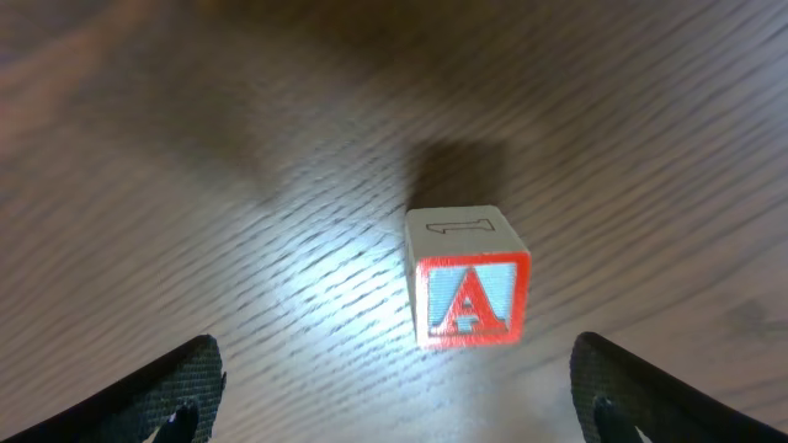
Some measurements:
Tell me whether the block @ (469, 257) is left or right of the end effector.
Right.

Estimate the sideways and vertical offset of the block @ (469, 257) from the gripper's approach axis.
Right by 2.0 cm / up by 2.1 cm.

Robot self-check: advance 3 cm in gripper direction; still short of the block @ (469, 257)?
No.

